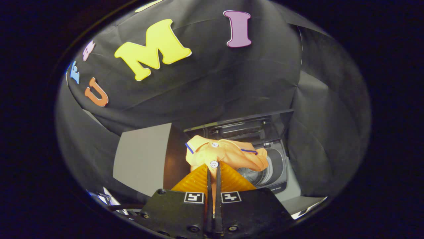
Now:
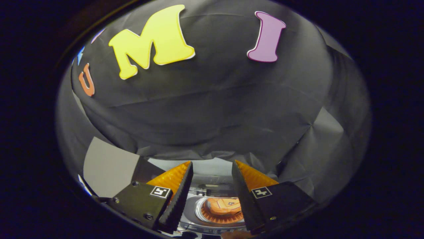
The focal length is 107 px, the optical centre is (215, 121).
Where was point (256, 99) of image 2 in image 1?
[245, 74]
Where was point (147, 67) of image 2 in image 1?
[158, 67]
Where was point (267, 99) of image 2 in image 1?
[253, 72]
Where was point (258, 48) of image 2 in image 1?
[234, 38]
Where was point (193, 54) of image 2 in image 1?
[190, 53]
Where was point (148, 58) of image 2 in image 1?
[158, 61]
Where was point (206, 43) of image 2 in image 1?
[197, 43]
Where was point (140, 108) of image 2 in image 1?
[156, 100]
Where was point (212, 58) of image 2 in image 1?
[203, 52]
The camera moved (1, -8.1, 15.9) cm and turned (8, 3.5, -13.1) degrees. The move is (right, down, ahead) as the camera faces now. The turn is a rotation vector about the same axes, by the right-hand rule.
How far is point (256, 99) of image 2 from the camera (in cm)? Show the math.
Same point in image 1: (245, 74)
Lens distortion: too large to triangulate
Depth ≈ 50.3 cm
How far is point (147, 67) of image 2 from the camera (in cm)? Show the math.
Same point in image 1: (158, 67)
Lens distortion: too large to triangulate
Depth ≈ 30.1 cm
